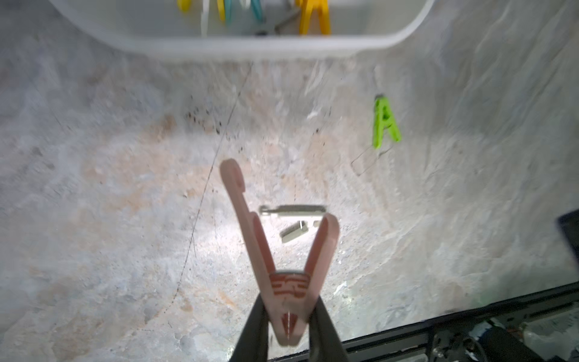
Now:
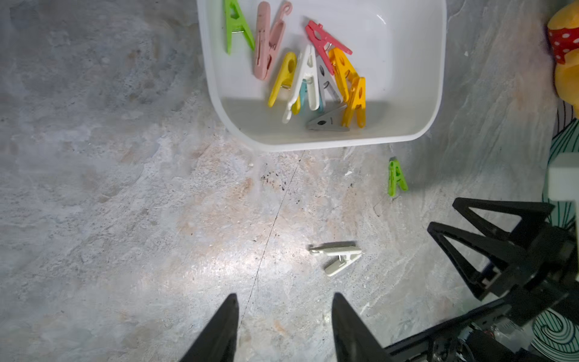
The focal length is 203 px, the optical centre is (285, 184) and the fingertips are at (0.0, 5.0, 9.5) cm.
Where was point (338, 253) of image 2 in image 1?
[296, 217]
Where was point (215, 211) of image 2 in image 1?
[128, 156]
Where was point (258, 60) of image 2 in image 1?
out of view
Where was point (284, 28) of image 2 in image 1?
out of view
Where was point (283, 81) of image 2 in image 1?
out of view
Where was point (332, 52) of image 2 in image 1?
out of view
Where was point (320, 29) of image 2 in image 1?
out of view
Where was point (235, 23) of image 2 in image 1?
out of view
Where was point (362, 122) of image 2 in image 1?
[325, 31]
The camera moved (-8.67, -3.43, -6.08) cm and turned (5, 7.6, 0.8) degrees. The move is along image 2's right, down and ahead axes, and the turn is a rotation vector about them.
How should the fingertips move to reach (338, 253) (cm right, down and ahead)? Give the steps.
In image 1: (296, 217)
Lens distortion: small
Corrected for the turn = (296, 217) rotated by (-5, -7.6, -0.8) degrees = (270, 236)
Parallax in x = 270 - 338 = -68 px
Pixels from centre = 270 - 285 = -15 px
Depth = (focal length * move right - pixels from centre * move ahead) / parallax = (203 * (-8.67) - (-15) * (-6.08)) / (-68) = (-1760.01 - 91.2) / (-68) = -1851.21 / (-68) = 27.2 cm
Right of the camera: about 7.1 cm
Down from the camera: about 8.5 cm
From the fingertips = (right, down, depth) - fingertips = (7.1, 8.5, 27.2) - (0.0, 5.0, 9.5) = (7.1, 3.5, 17.7) cm
If I closed now, would that point be between the fingertips? no
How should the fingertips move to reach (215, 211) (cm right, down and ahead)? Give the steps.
In image 1: (128, 156)
Lens distortion: small
Corrected for the turn = (128, 156) rotated by (-5, -7.6, -0.8) degrees = (81, 174)
Parallax in x = 81 - 215 = -134 px
Pixels from centre = 81 - 285 = -204 px
Depth = (focal length * move right - pixels from centre * move ahead) / parallax = (203 * (-8.67) - (-204) * (-6.08)) / (-134) = (-1760.01 - 1240.32) / (-134) = -3000.33 / (-134) = 22.4 cm
Right of the camera: about -7.7 cm
Down from the camera: about 2.7 cm
From the fingertips = (right, down, depth) - fingertips = (-7.7, 2.7, 22.4) - (0.0, 5.0, 9.5) = (-7.7, -2.3, 12.9) cm
If I closed now, would that point be between the fingertips? no
